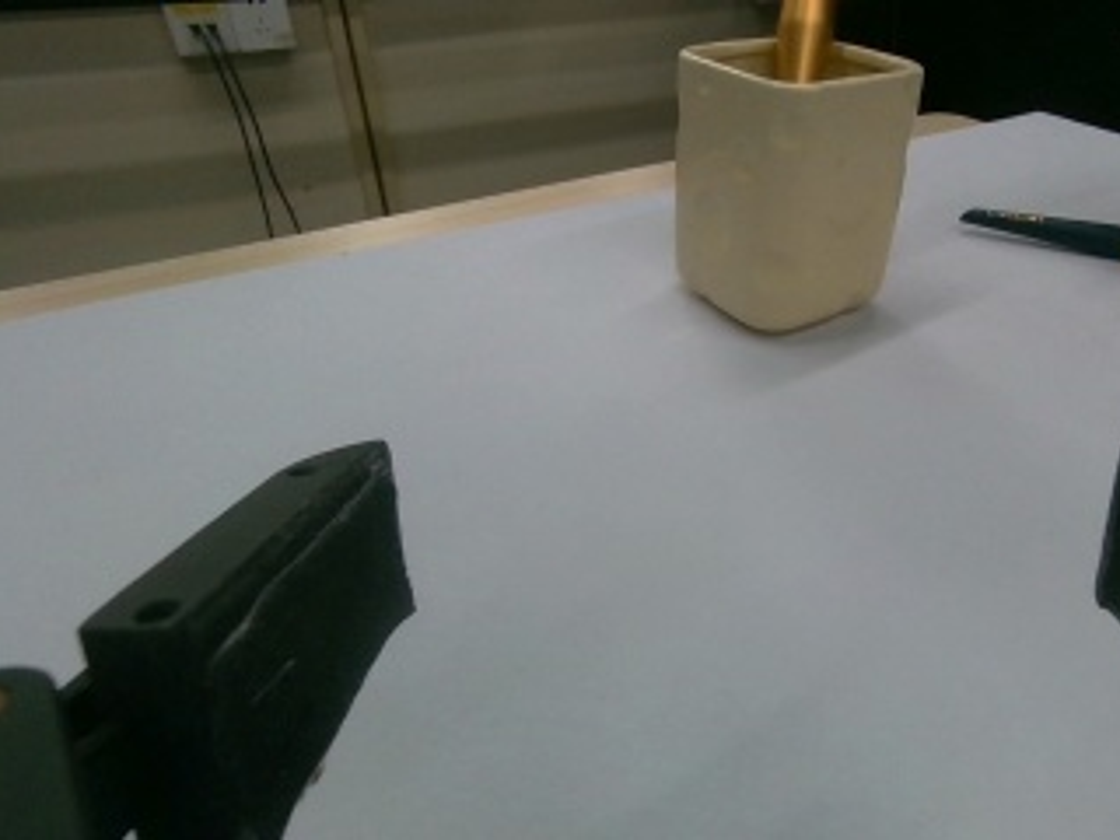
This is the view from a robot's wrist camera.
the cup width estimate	0.098m
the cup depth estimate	0.286m
